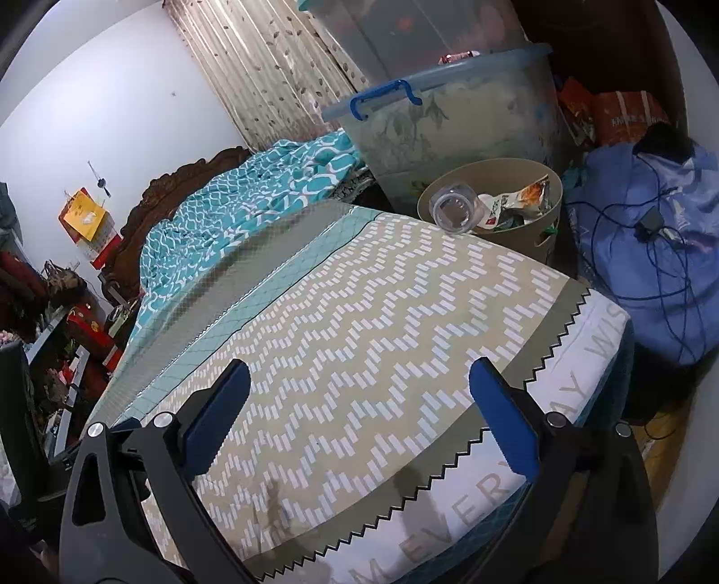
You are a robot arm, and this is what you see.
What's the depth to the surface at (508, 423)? 7.5 cm
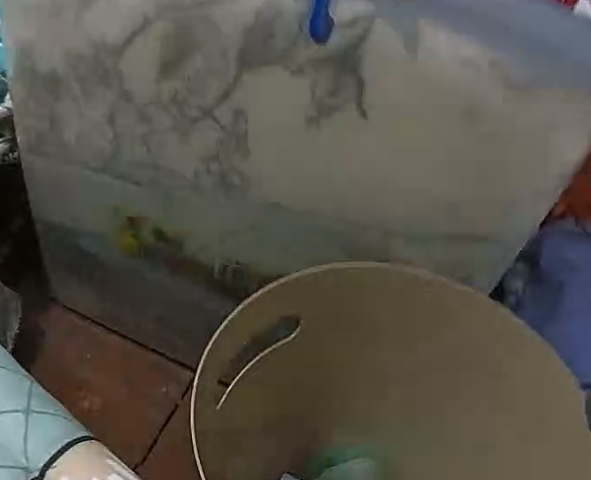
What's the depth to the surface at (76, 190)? 40.1 cm
